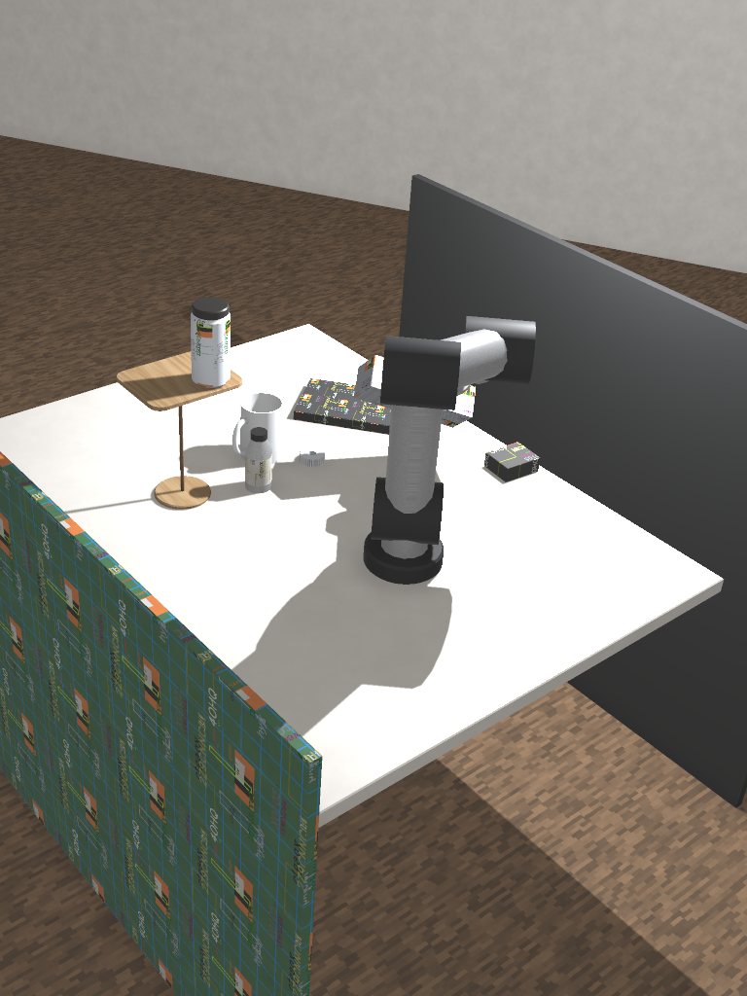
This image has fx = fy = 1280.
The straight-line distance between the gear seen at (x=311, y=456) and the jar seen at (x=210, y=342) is 1.3 feet.
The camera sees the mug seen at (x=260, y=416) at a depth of 7.6 feet.
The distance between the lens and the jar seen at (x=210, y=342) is 6.8 feet.
